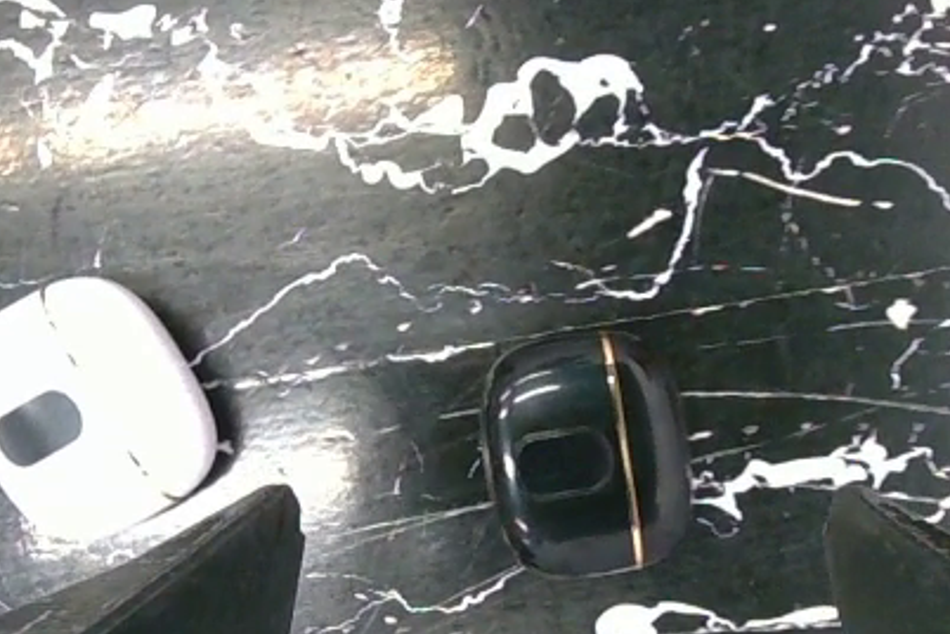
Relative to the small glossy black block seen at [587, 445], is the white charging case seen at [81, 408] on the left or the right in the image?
Left
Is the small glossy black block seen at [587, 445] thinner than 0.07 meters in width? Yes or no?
Yes
